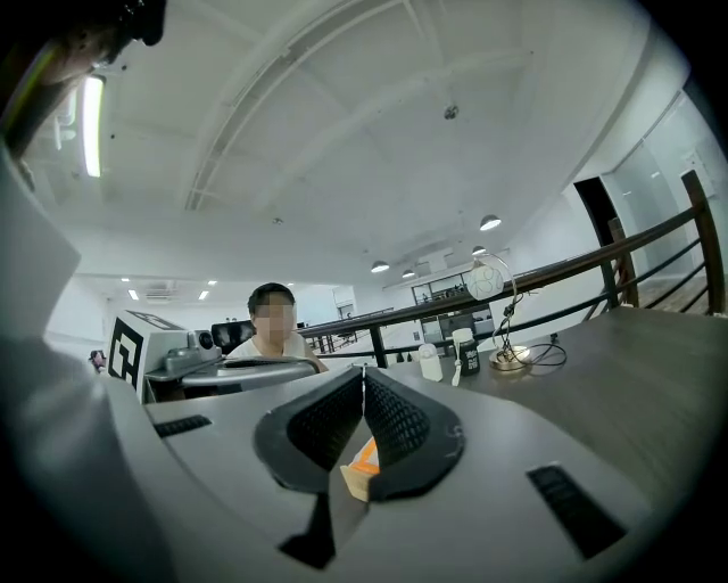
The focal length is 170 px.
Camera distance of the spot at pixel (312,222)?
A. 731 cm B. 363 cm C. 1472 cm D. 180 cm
B
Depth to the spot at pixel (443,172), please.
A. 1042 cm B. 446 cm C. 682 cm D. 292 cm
D
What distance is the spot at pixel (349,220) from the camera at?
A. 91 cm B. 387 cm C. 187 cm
B
